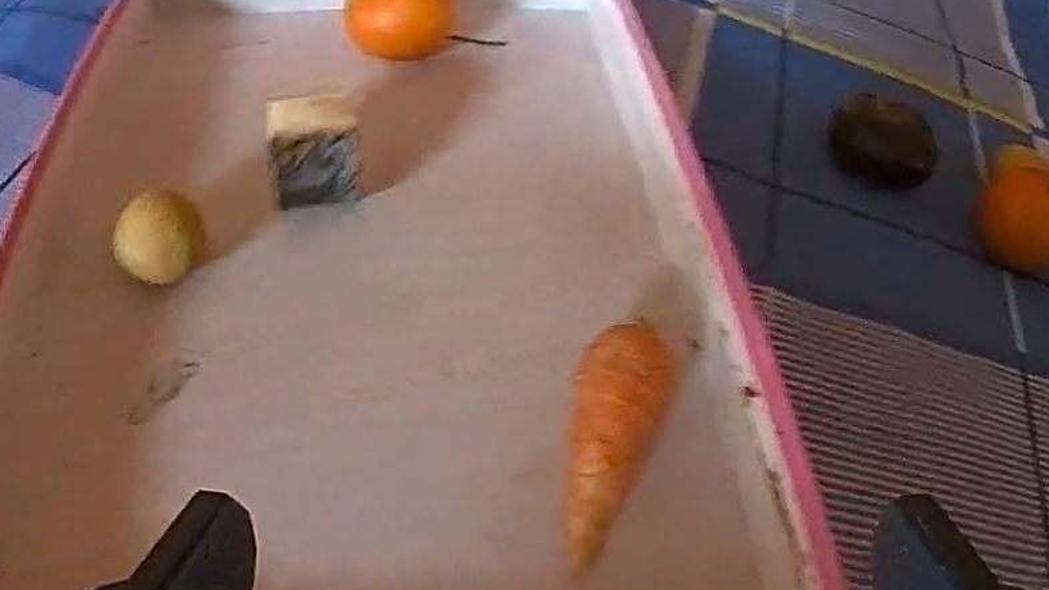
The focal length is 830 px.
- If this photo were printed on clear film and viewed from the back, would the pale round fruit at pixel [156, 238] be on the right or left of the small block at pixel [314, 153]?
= right
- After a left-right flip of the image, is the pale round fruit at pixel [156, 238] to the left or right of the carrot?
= right
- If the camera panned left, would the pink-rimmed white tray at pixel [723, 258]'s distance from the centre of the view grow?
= yes
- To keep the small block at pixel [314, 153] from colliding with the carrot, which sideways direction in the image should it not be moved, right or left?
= right
